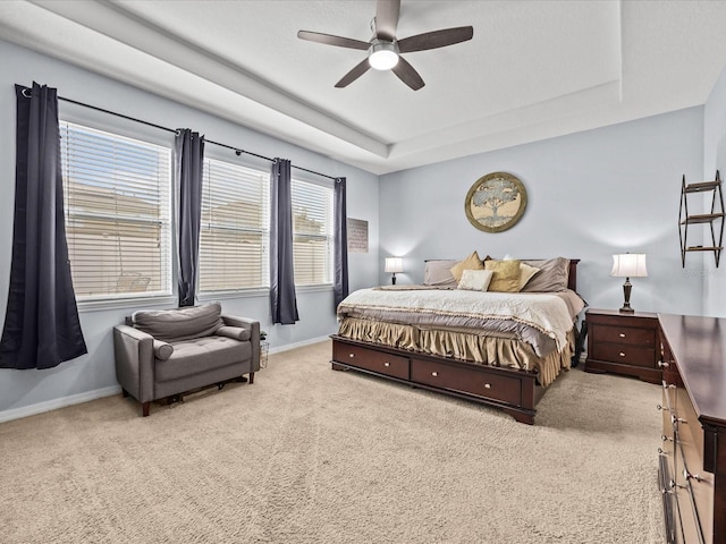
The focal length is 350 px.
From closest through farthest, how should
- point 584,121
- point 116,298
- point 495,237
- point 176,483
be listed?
point 176,483 → point 116,298 → point 584,121 → point 495,237

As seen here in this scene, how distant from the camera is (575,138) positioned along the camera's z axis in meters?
4.25

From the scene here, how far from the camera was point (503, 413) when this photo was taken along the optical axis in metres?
2.68

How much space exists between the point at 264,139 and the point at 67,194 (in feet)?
6.98

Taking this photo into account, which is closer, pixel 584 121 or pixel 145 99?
pixel 145 99

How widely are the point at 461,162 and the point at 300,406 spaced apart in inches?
162

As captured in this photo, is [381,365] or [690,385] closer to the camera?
[690,385]

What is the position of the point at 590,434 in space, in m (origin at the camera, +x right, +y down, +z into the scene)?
(1.51, 1.08, 2.31)

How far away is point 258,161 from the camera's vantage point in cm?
423

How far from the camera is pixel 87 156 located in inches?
116

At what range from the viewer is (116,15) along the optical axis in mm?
2494

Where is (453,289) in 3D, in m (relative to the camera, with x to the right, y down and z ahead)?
(1.11, 0.22, 4.29)

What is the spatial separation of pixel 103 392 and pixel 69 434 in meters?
0.73

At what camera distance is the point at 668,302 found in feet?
12.2

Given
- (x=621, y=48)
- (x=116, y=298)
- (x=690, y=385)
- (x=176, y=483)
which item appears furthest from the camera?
(x=116, y=298)

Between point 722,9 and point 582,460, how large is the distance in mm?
2924

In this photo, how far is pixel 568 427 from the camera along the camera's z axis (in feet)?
7.91

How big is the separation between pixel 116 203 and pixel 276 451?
2598mm

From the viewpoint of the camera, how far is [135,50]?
2.62m

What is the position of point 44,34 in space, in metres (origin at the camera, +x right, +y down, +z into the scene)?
(-2.26, -1.69, 2.47)

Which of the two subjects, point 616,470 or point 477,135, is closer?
point 616,470

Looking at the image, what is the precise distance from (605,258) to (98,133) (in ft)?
17.5

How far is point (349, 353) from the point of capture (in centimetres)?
362
